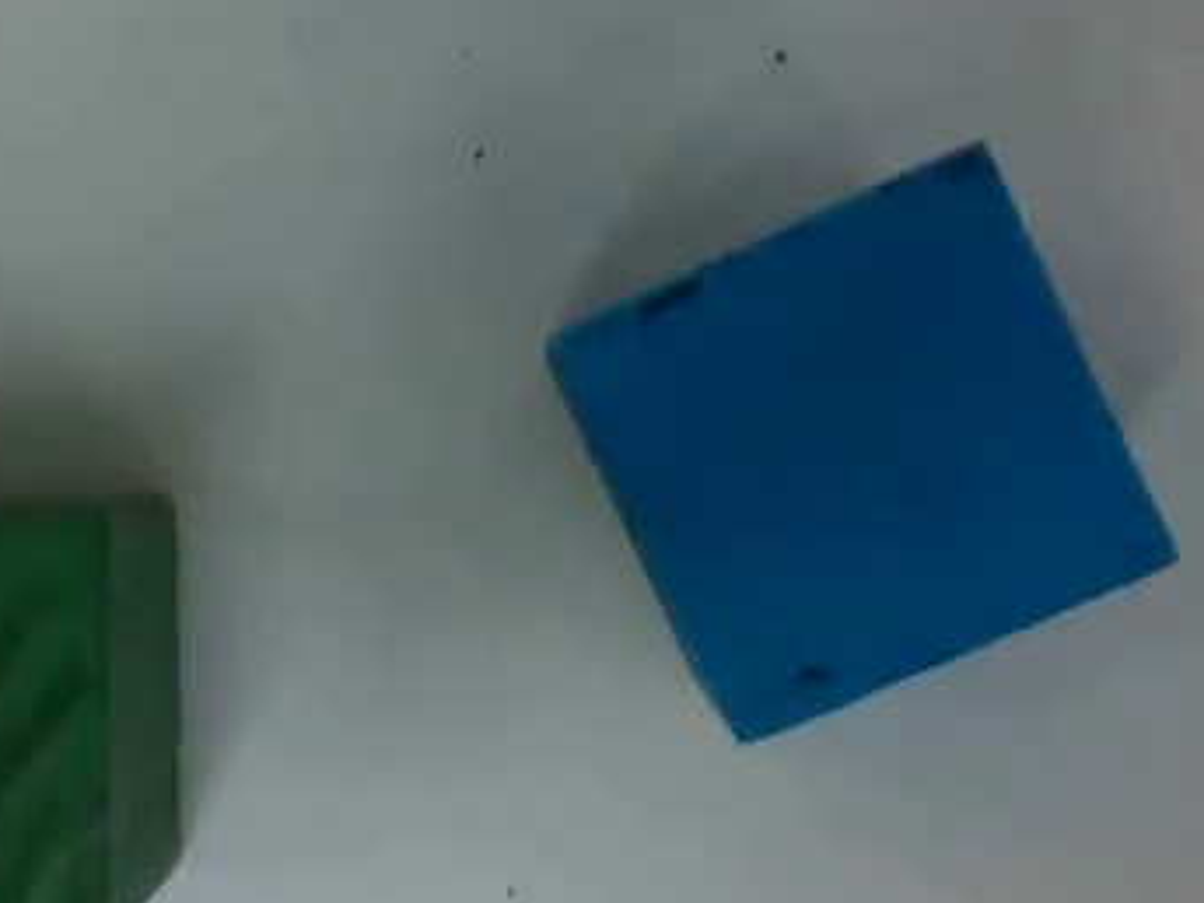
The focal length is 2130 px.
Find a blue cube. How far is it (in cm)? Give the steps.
Position in the image: (852, 428)
Edges: (641, 553), (1078, 348)
Span in the image = sqrt((1078 - 641)**2 + (553 - 348)**2) = 483 px
Actual span ~ 5.1 cm
Distance from the camera = focal length * actual span / span in the image = 2130 * 5.1 / 483 = 22.5 cm
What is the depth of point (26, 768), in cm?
23.2
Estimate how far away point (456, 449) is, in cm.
27.9
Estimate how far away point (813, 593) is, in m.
0.229
